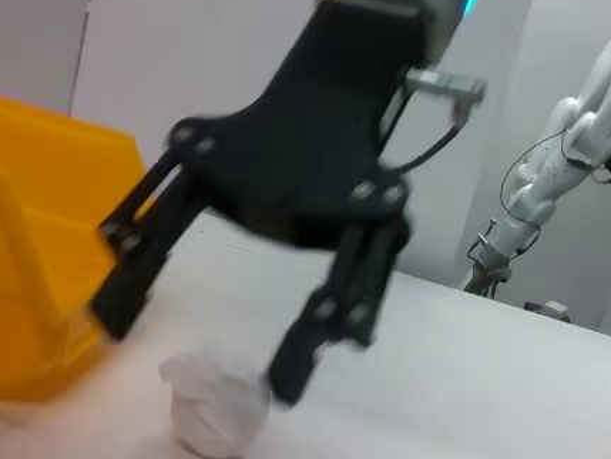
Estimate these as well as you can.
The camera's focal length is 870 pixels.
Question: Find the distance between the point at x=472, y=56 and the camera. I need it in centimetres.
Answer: Maybe 77.9 centimetres.

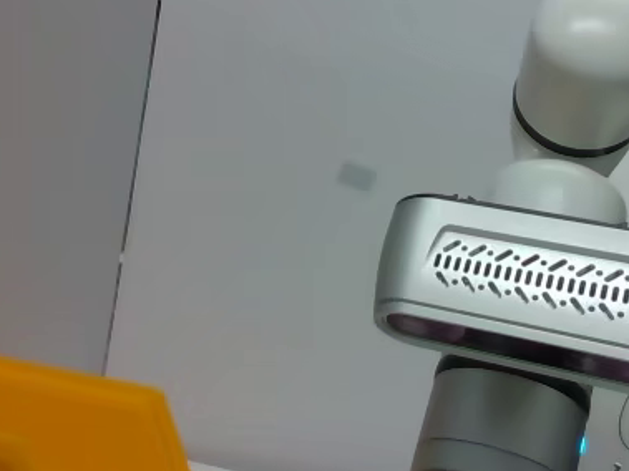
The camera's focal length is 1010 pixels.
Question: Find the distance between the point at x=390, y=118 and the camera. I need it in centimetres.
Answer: Maybe 83.6 centimetres.

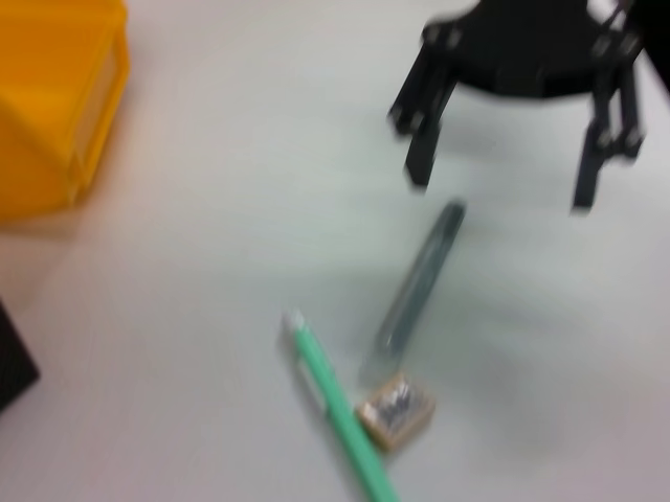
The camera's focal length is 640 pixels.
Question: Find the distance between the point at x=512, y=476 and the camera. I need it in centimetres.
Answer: Maybe 26.9 centimetres.

